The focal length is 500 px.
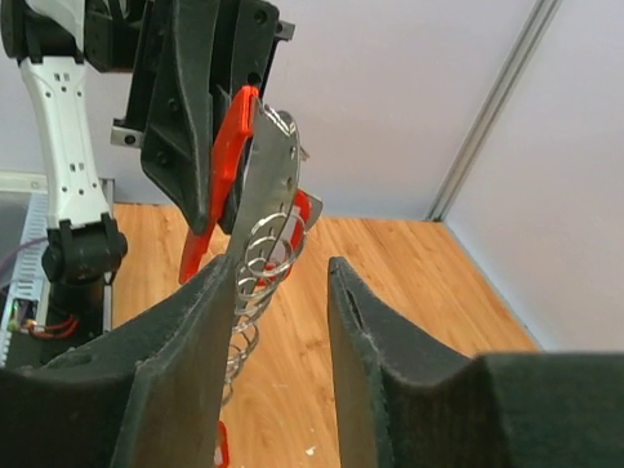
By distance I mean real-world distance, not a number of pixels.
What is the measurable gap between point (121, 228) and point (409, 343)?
2.662ft

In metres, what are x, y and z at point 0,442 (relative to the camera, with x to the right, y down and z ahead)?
(-0.025, 0.017, 0.040)

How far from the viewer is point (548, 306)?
0.919 m

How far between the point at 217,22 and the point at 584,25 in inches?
33.36

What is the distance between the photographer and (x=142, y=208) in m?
0.883

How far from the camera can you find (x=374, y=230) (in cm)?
105.0

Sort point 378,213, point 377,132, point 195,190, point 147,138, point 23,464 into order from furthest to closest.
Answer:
point 378,213
point 377,132
point 147,138
point 195,190
point 23,464

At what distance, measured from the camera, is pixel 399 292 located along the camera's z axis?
909 mm

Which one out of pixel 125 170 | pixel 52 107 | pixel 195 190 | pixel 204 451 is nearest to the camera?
pixel 204 451

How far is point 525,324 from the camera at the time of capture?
3.100 feet

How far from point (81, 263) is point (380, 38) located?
63.1 centimetres

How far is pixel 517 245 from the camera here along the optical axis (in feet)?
3.241

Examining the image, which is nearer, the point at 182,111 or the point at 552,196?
the point at 182,111

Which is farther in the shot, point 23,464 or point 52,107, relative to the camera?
point 52,107

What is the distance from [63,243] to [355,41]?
0.594 metres

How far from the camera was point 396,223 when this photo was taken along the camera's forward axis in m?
1.096

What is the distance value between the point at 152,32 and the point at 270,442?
507 millimetres

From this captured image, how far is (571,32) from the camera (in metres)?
0.879

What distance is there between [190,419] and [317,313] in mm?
721

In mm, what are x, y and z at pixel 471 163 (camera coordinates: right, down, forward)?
(352, -158, 1109)

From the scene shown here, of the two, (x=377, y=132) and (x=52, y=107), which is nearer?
(x=52, y=107)

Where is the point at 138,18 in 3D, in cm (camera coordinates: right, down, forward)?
(-12.1, -15.1, 33.8)

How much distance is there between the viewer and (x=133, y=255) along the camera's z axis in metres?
0.784
